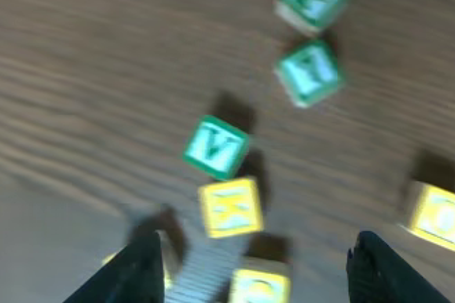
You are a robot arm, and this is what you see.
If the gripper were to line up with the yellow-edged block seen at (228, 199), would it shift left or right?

Left.

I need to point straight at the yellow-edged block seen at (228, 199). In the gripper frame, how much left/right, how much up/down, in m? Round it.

Left 0.01 m and down 0.10 m.

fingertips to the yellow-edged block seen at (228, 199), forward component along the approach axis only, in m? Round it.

0.14 m.

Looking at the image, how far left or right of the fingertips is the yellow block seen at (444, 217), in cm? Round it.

Right 11 cm.

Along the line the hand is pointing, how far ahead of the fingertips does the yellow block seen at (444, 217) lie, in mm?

128 mm.

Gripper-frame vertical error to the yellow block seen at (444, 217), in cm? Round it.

Down 10 cm.

